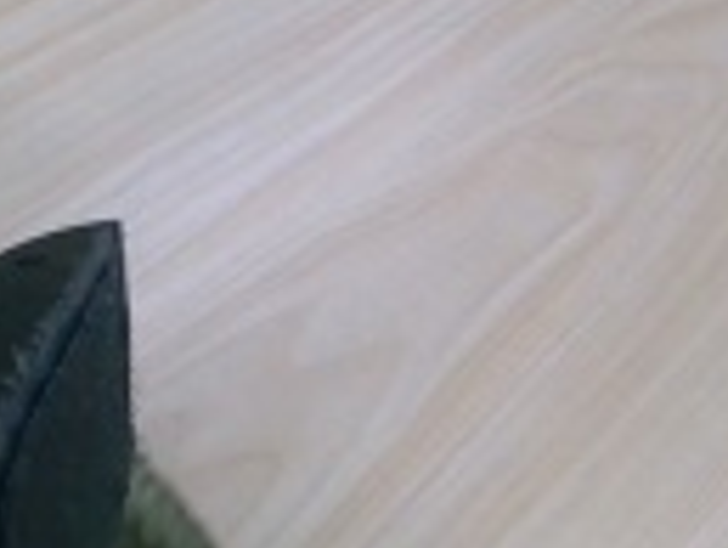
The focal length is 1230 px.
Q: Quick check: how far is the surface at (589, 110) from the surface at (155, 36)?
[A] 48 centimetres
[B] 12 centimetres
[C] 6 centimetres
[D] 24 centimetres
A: [B] 12 centimetres
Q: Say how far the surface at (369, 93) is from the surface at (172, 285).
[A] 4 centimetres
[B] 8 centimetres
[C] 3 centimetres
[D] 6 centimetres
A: [B] 8 centimetres
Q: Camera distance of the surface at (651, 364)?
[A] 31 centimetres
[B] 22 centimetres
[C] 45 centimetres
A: [A] 31 centimetres
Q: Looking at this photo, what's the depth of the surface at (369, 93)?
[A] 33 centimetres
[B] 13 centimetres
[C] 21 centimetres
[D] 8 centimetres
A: [A] 33 centimetres
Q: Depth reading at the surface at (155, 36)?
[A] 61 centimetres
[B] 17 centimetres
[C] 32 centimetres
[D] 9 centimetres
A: [C] 32 centimetres
